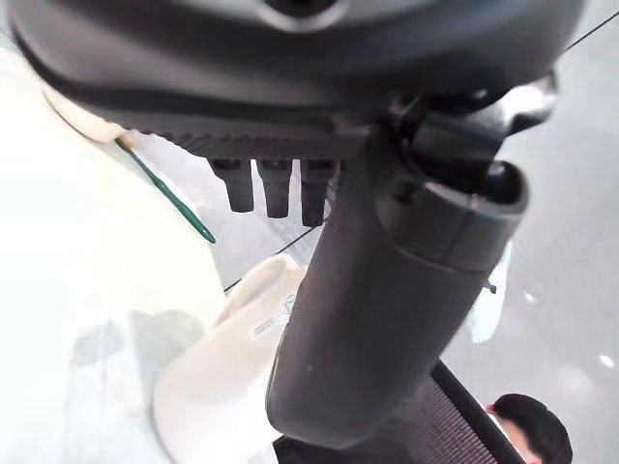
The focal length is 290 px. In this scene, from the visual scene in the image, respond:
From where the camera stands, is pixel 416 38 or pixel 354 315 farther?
pixel 354 315

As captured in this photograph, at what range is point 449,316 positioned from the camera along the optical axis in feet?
0.20

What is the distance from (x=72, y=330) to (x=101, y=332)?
2.2cm

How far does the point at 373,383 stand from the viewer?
7.3 centimetres

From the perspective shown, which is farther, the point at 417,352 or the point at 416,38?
the point at 417,352

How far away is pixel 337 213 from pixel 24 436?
199 millimetres

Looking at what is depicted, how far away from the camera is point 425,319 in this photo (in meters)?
0.06

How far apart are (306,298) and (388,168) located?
0.142 feet

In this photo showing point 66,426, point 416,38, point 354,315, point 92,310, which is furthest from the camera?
point 92,310

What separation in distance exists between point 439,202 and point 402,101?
0.058ft

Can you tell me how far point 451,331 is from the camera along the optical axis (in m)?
0.07

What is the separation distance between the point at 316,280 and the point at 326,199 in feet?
0.24

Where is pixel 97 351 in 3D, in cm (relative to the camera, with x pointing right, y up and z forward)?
(-15.3, -7.9, 20.9)

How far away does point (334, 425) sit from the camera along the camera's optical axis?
88mm

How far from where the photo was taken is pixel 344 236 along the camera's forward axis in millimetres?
60

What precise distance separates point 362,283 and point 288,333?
0.133 ft

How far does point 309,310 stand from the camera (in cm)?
7.6

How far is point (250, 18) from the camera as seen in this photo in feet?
0.13

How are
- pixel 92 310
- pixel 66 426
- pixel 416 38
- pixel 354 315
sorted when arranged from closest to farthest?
pixel 416 38 → pixel 354 315 → pixel 66 426 → pixel 92 310

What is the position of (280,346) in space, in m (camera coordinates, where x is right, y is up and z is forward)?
(-0.010, -0.037, 0.101)

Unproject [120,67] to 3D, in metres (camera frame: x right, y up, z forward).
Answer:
(-0.030, 0.028, 0.046)

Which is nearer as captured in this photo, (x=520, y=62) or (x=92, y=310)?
(x=520, y=62)

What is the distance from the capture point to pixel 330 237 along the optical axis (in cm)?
6.5
